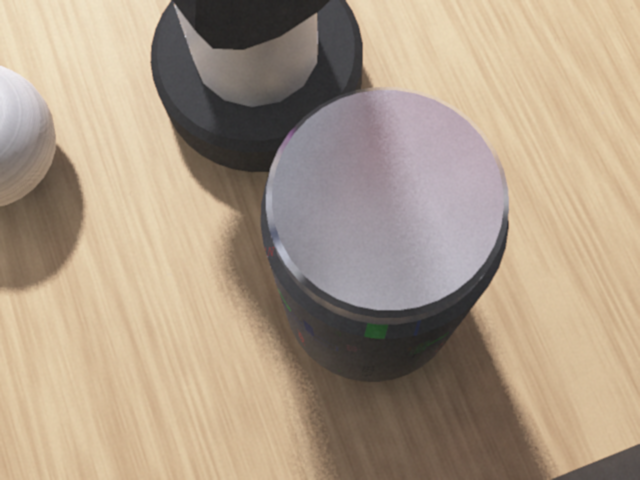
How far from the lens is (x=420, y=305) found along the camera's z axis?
0.258 metres

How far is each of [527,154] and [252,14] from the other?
187mm

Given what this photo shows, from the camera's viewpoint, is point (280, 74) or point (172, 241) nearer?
point (280, 74)

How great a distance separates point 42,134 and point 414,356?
7.63 inches

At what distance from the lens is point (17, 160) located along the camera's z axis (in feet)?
1.259

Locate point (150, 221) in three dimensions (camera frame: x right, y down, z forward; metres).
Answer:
(-0.082, -0.009, 0.425)

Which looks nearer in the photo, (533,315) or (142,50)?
(533,315)

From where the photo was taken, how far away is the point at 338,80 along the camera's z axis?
40.4 cm

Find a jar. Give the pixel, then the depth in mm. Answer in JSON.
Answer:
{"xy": [383, 228], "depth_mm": 264}

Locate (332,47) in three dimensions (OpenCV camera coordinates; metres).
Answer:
(0.006, -0.090, 0.409)

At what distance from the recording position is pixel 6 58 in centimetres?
45.0

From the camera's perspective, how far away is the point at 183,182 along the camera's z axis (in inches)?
16.93

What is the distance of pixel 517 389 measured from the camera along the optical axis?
40.0 centimetres

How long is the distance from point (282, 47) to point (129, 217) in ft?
0.404

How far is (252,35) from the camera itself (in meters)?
0.306

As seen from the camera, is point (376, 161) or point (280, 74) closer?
point (376, 161)

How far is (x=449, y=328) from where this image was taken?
0.976ft

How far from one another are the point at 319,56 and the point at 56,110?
0.453 feet
